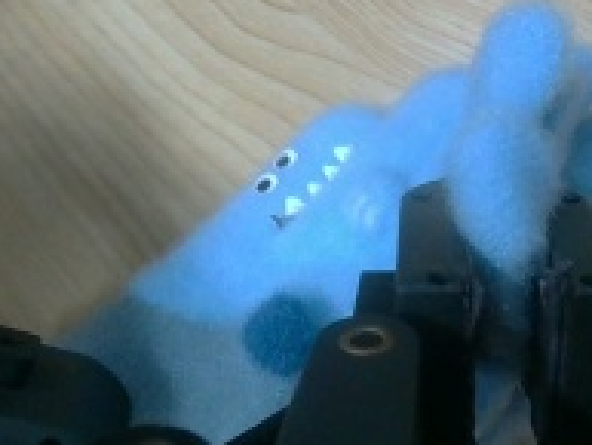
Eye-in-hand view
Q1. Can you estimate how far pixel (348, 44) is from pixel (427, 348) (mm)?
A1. around 112 mm

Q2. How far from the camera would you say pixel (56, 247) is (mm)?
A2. around 184 mm

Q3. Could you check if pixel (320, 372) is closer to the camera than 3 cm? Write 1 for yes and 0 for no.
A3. 0

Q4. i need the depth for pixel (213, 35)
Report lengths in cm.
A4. around 19.1 cm

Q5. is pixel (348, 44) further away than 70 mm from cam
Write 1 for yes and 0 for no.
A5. 1

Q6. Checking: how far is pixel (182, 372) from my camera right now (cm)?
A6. around 11.1 cm

